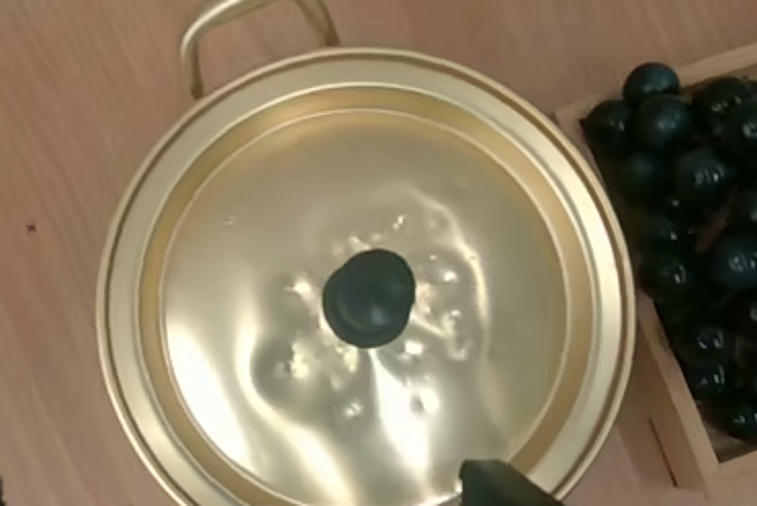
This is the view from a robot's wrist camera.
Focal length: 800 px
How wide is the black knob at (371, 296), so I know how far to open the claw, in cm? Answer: 2.7cm
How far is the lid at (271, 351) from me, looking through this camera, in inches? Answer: 10.0in
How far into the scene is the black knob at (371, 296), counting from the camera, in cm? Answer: 22.9cm
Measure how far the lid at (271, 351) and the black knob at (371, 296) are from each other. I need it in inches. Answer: 1.7in
